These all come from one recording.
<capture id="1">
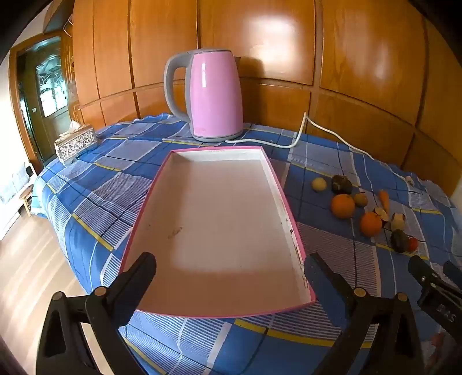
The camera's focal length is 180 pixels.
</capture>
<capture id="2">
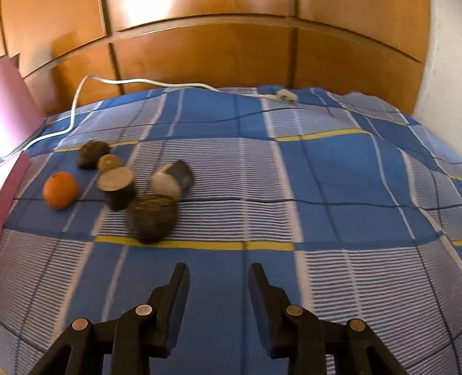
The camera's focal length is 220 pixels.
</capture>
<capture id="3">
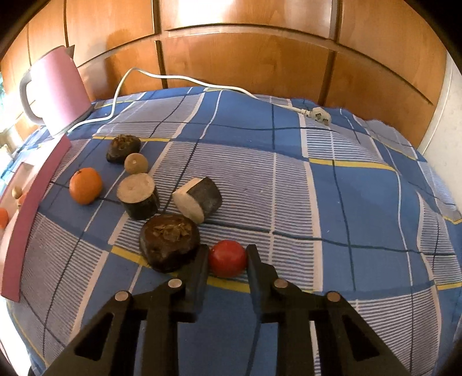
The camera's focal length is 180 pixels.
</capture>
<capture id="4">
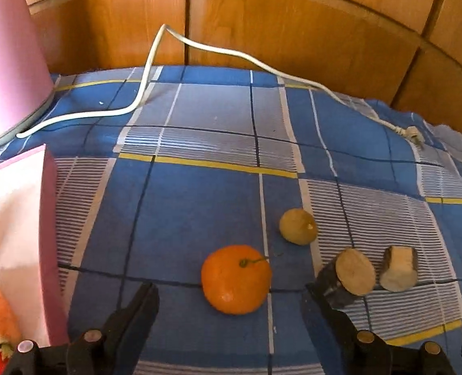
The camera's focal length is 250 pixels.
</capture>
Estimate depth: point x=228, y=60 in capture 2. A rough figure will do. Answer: Around 40cm.
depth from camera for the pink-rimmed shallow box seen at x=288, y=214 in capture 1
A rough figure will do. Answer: The depth is 21cm.
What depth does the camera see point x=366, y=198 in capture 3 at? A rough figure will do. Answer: It's about 16cm away.
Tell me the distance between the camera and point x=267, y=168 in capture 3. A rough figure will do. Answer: Looks like 19cm.
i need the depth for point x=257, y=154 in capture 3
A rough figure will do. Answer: 20cm or so.
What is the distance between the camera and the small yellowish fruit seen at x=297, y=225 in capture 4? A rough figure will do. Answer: 17cm, roughly.
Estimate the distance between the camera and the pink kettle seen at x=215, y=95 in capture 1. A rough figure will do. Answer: Maybe 36cm.
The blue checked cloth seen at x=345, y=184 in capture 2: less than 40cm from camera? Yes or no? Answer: Yes
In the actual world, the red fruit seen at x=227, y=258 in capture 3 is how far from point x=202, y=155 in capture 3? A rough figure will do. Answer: Looks like 13cm.
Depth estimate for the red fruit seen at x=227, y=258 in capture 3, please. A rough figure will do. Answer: It's about 11cm away.
